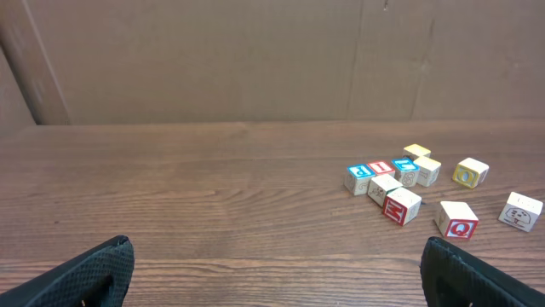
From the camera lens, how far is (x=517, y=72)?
0.58 meters

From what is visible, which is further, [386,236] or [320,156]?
[320,156]

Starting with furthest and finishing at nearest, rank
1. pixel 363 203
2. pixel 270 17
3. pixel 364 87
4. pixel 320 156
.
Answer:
pixel 364 87, pixel 270 17, pixel 320 156, pixel 363 203

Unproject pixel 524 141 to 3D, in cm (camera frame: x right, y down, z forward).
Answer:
(48.1, -2.3, 52.6)

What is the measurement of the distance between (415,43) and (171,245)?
571mm

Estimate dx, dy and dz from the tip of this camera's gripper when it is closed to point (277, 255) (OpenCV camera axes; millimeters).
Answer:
(5, 77, 208)

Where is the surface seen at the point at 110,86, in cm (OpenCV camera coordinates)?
(-36.2, -15.0, 60.8)

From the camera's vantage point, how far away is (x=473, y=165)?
15.73 inches

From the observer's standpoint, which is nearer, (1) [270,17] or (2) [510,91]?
(1) [270,17]

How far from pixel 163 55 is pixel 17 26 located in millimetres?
291

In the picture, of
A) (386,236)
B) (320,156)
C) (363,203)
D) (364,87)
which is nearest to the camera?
(386,236)

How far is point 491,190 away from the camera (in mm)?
396

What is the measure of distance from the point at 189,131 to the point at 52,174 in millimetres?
244

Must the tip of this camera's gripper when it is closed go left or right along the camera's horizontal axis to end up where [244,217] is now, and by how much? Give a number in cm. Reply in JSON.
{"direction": "left", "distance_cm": 3.6}

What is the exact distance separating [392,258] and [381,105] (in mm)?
405

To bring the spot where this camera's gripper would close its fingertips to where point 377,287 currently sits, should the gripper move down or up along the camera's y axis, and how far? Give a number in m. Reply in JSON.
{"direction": "down", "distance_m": 0.096}

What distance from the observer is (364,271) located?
28.4cm

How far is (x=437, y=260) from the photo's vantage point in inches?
3.12

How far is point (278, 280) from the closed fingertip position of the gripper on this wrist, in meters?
0.20

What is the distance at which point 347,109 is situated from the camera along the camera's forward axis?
62.2cm

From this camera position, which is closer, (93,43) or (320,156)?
(320,156)

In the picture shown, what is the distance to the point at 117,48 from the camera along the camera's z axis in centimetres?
56.9

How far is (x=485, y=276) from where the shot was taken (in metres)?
0.07

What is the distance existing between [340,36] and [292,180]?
319mm

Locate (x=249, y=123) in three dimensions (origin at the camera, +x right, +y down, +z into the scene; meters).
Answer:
(-0.055, -0.070, 0.624)

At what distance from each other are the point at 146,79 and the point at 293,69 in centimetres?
31.8

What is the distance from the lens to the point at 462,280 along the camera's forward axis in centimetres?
7.0
